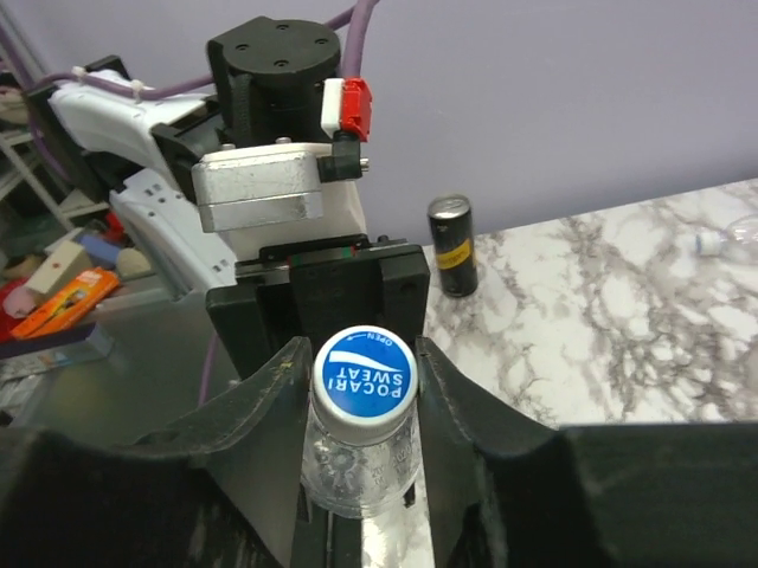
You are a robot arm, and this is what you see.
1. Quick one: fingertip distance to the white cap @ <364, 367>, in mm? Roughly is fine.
About 24 millimetres from the white cap @ <364, 367>.
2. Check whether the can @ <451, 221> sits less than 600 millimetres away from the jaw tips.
yes
